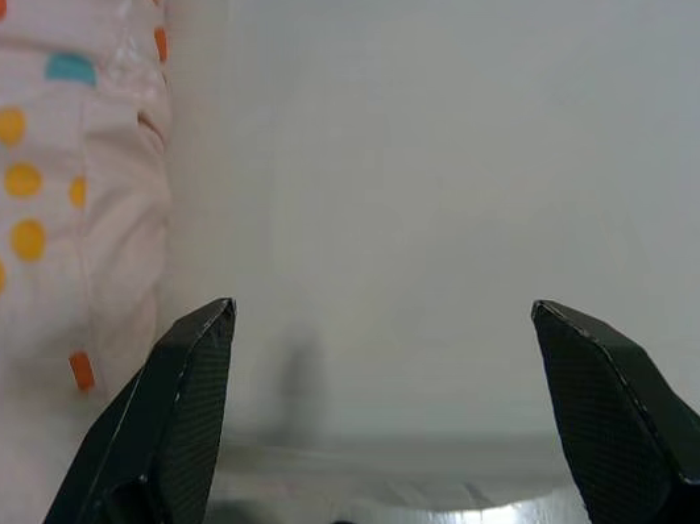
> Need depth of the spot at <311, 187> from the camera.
31.1 centimetres
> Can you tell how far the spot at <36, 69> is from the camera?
24.0 centimetres
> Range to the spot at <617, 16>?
35.7 centimetres
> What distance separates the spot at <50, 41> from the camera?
25.1 centimetres
